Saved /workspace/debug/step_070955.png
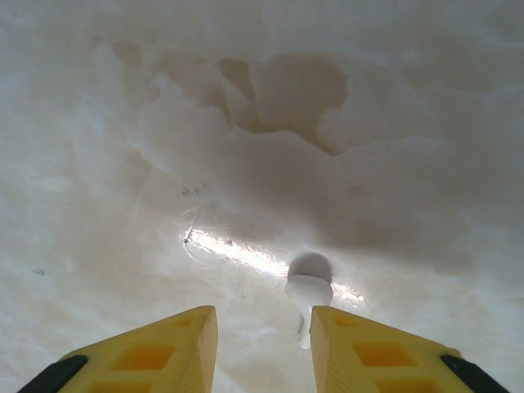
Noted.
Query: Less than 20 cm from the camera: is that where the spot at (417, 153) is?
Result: yes
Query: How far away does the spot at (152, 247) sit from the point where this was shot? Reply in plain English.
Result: The spot at (152, 247) has a depth from the camera of 12.6 cm.
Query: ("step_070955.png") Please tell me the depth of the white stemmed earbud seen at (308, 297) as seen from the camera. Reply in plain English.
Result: By my estimate, the white stemmed earbud seen at (308, 297) is 11.6 cm from the camera.
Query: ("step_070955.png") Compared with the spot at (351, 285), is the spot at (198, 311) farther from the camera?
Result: no
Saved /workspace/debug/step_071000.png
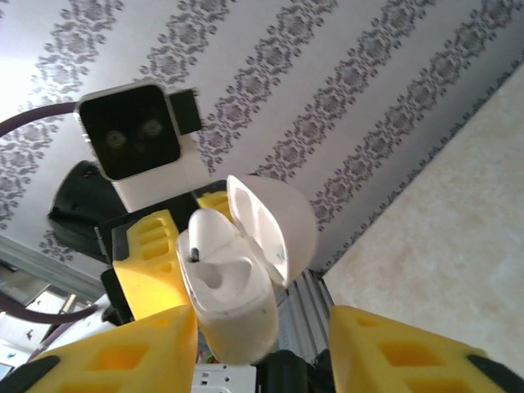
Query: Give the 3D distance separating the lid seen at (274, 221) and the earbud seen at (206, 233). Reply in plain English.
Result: The actual distance between the lid seen at (274, 221) and the earbud seen at (206, 233) is close to 2.4 cm.
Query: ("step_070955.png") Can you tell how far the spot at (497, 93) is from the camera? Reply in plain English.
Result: Along the camera's viewing axis, the spot at (497, 93) is 9.1 cm out.
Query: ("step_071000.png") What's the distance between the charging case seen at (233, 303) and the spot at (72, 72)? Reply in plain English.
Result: The Euclidean distance from the charging case seen at (233, 303) to the spot at (72, 72) measures 60.0 cm.
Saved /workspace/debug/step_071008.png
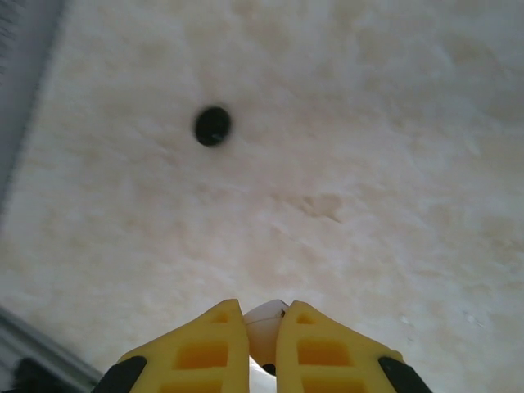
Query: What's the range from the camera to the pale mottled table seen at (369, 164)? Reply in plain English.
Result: The estimated depth of the pale mottled table seen at (369, 164) from the camera is 32.0 cm.
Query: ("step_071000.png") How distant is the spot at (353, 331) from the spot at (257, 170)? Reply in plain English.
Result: From the spot at (257, 170) to the spot at (353, 331) it is 57.2 cm.
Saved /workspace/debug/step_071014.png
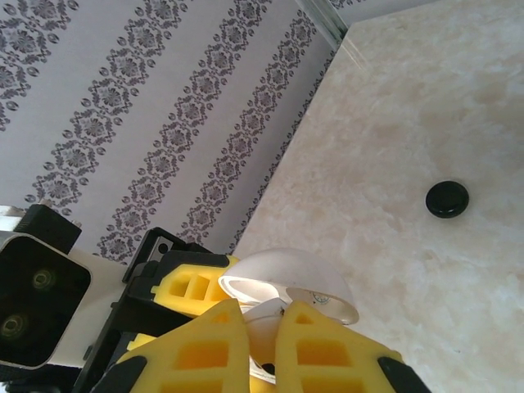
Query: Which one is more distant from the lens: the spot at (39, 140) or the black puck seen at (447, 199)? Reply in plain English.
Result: Between the spot at (39, 140) and the black puck seen at (447, 199), the more distant from the lens is the spot at (39, 140).
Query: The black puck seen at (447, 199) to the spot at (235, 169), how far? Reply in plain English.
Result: Measured point to point, the black puck seen at (447, 199) and the spot at (235, 169) are 43.9 cm apart.
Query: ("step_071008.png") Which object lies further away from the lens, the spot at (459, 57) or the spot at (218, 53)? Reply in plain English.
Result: Between the spot at (218, 53) and the spot at (459, 57), the one that lies farther from the camera is the spot at (218, 53).
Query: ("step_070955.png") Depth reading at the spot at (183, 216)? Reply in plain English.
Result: The spot at (183, 216) sits 11.9 cm from the camera.
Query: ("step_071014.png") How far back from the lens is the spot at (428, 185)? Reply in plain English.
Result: The depth of the spot at (428, 185) is 44.4 cm.
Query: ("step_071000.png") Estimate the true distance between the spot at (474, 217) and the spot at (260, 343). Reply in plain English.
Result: Taking depth into account, the spot at (474, 217) and the spot at (260, 343) are 48.4 cm apart.
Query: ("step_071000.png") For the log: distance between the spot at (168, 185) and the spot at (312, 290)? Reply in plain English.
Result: The direct distance between the spot at (168, 185) and the spot at (312, 290) works out to 56.3 cm.
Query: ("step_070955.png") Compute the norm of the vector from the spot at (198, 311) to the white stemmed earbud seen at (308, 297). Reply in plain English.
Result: A straight line from the spot at (198, 311) to the white stemmed earbud seen at (308, 297) would be 4.6 cm long.
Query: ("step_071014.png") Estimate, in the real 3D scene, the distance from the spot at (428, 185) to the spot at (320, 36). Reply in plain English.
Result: A straight line from the spot at (428, 185) to the spot at (320, 36) would be 50.7 cm long.
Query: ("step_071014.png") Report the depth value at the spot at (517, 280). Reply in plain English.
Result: The distance between the lens and the spot at (517, 280) is 33.3 cm.
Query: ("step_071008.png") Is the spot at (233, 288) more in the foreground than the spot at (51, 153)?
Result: yes
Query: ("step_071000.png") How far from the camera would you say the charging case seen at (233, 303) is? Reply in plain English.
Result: Seen from the camera, the charging case seen at (233, 303) lies at a depth of 7.8 cm.
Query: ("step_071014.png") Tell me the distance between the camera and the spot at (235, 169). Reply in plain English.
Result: Seen from the camera, the spot at (235, 169) lies at a depth of 72.3 cm.
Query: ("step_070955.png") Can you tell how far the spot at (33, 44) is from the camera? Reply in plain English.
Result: The spot at (33, 44) appears at a camera distance of 10.8 cm.
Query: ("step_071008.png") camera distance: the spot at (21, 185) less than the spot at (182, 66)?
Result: no
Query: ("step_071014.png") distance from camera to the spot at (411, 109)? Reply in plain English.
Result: By my estimate, the spot at (411, 109) is 51.6 cm from the camera.
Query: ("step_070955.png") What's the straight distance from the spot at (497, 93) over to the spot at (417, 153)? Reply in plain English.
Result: The distance separating the spot at (497, 93) and the spot at (417, 153) is roughly 2.6 cm.
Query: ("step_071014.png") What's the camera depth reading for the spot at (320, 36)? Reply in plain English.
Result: The spot at (320, 36) lies at roughly 77.3 cm from the camera.
